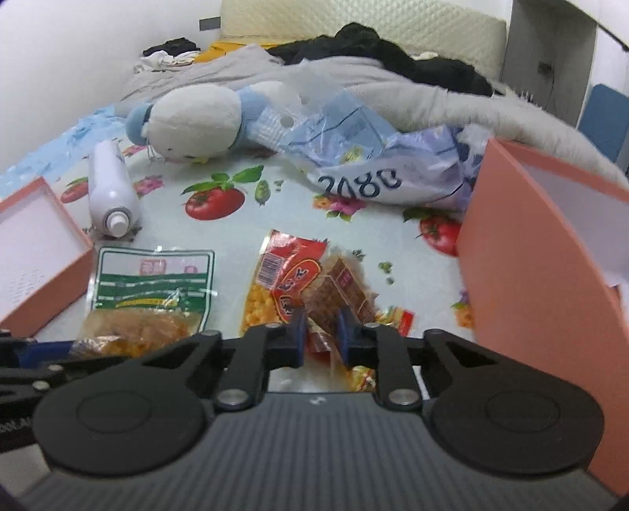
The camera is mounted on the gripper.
Pixel (487, 188) or pixel (237, 220): which one is farther away from the camera? Reply in plain English.
Comparing how far pixel (487, 188) and pixel (237, 220) are from the camera, the farther is pixel (237, 220).

Please report the distance between the lens and pixel (496, 214). [meters] Reply in plain English.
The camera sees pixel (496, 214) at a depth of 0.189 meters.

Hey, which is nearer the camera, pixel (189, 37) or pixel (85, 207)? Reply in plain English.
For pixel (189, 37) versus pixel (85, 207), closer to the camera is pixel (85, 207).

I'm trying to figure out if pixel (451, 309) or pixel (178, 142) is closer to the camera. Which? Reply in plain English.
Weighing pixel (451, 309) against pixel (178, 142) for camera distance, the nearer is pixel (451, 309).

how far pixel (237, 220) from pixel (487, 188)
[meters] Reply in plain English.
The straight-line distance between pixel (237, 220) and pixel (487, 188) is 0.236 meters.

Find the real distance, not the image one, between pixel (189, 37) and pixel (85, 207). [meters] Reply in plain English.
The vector from pixel (189, 37) to pixel (85, 207) has a length of 2.000 meters.

